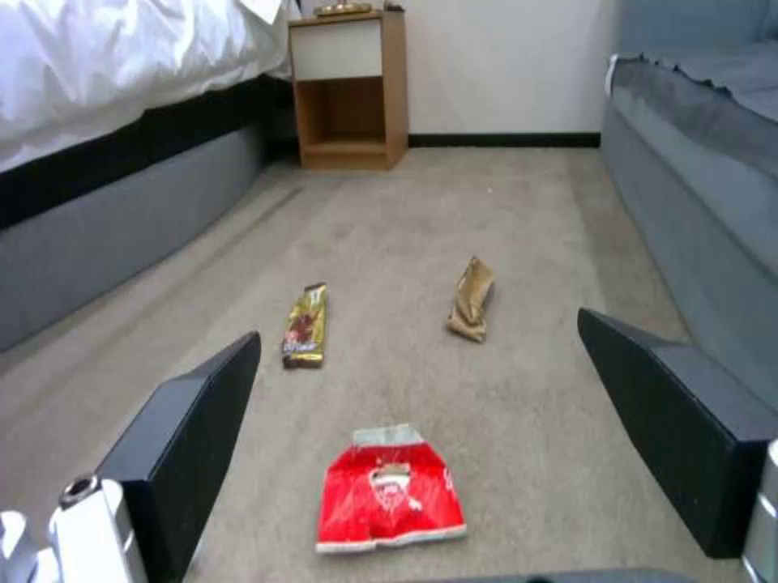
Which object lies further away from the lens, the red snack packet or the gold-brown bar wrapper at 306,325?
gold-brown bar wrapper
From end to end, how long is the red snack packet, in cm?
15.1
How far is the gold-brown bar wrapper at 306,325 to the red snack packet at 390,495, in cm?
37.5
